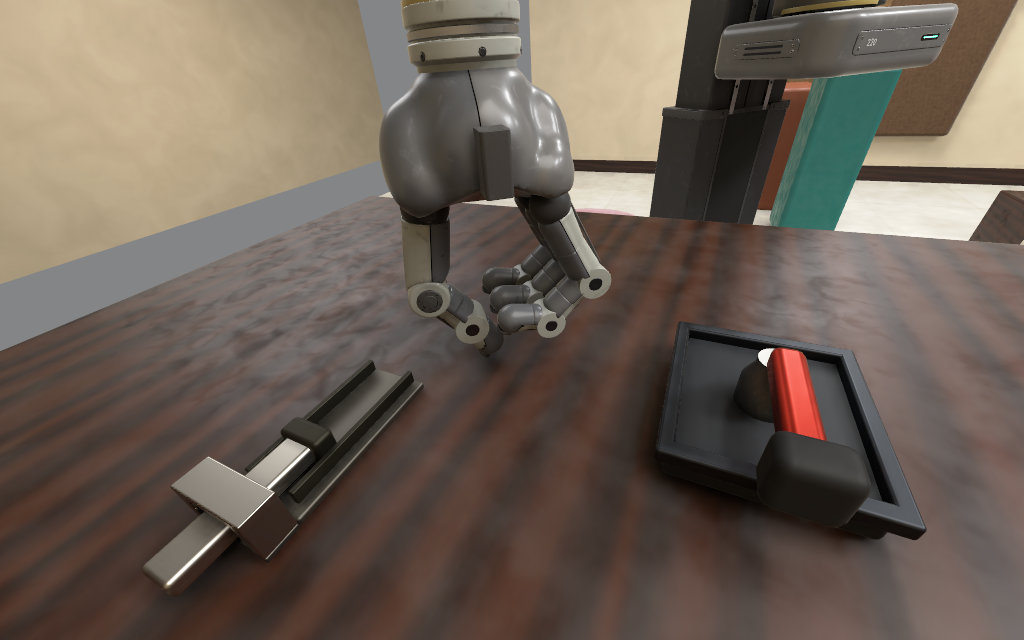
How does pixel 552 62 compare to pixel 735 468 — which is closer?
pixel 735 468

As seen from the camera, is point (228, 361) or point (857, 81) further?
point (857, 81)

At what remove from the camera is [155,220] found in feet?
10.984

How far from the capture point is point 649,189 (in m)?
3.428

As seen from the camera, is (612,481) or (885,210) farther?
(885,210)

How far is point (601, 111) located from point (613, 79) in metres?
0.283

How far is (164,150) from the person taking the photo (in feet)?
10.879

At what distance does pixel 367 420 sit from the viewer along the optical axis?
0.248 meters

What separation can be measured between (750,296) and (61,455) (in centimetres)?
56.2

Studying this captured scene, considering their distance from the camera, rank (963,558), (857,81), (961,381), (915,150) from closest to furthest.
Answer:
(963,558) → (961,381) → (857,81) → (915,150)

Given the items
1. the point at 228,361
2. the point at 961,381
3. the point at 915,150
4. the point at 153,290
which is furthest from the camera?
the point at 915,150

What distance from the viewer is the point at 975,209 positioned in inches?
100.05

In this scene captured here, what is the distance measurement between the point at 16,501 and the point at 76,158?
420.4 cm

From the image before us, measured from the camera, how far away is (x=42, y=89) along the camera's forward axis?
2657 mm

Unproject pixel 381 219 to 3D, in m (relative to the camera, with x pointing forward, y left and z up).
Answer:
(0.638, 0.221, 0.170)

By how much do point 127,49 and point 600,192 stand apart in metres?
4.016

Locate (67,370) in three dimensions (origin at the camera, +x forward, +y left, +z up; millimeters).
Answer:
(341, 402, -46)

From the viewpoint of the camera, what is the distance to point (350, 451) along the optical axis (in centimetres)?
23.8

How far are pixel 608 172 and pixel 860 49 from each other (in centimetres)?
373.8

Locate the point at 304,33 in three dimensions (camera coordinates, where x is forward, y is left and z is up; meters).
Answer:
(4.223, 2.323, 3.207)

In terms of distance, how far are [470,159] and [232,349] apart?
309 millimetres

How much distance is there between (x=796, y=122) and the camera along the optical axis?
2.449m

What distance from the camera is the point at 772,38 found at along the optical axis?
58.3cm
